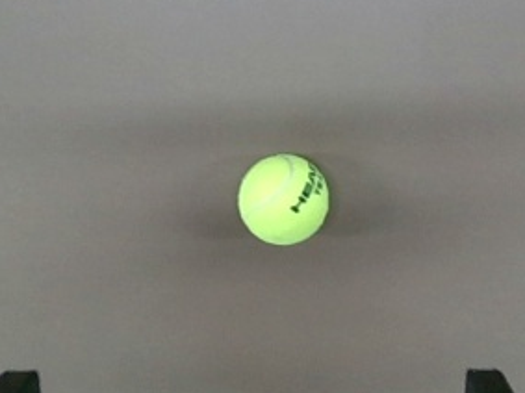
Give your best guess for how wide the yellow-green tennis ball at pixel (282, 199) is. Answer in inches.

approx. 2.5 inches

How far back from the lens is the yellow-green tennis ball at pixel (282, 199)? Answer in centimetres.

approx. 47.9 centimetres

